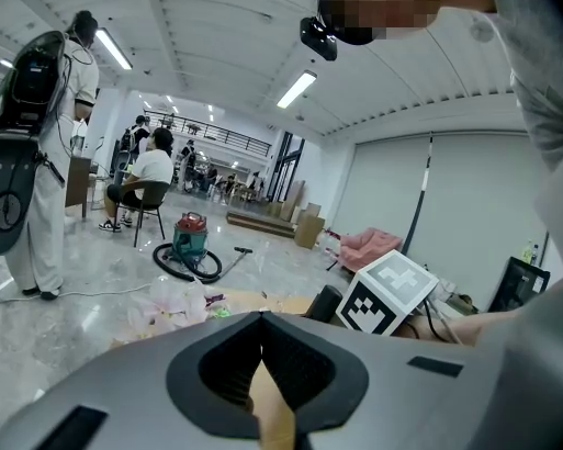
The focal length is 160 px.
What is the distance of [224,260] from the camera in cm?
173.1

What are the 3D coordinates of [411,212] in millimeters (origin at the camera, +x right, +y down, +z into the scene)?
(1972, -203, 2252)

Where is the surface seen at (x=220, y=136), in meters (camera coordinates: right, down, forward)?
(-2.328, -3.523, 5.822)

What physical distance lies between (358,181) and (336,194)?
1.811 ft

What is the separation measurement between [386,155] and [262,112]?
9.521 ft

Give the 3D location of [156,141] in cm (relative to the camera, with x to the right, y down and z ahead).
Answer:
(-118.6, -84.3, 124.9)

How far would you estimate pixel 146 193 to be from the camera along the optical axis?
1256 millimetres

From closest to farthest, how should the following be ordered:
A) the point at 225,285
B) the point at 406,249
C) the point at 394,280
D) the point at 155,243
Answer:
the point at 394,280, the point at 225,285, the point at 155,243, the point at 406,249

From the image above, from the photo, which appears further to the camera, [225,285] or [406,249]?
[406,249]

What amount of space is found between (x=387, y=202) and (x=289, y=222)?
2.711 metres

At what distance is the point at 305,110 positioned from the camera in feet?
10.778

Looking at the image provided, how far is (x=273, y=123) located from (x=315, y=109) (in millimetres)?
1122

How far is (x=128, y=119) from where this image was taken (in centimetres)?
284.3

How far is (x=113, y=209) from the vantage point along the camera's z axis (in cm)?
122.6

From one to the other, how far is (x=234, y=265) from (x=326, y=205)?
109.73 inches

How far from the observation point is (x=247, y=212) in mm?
4339

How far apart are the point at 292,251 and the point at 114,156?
465.8 centimetres

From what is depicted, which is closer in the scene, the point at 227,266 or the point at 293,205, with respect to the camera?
the point at 227,266

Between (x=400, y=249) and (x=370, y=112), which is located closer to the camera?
(x=400, y=249)

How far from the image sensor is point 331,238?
3125mm

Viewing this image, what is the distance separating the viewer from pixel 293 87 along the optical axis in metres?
2.146

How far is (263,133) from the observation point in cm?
630.9

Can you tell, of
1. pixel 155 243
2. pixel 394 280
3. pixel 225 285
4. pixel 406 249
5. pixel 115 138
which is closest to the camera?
pixel 394 280
